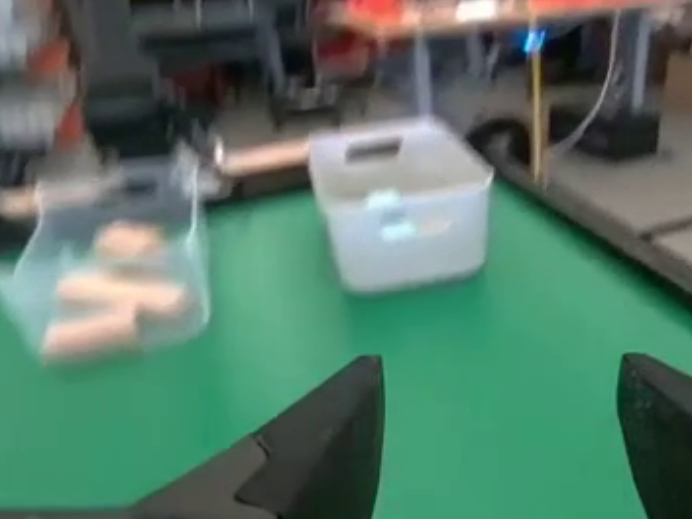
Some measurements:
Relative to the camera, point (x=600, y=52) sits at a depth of 3.73 m.
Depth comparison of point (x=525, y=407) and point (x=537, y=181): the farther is point (x=537, y=181).
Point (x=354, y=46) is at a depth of 3.84 m.
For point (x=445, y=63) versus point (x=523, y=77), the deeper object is point (x=523, y=77).
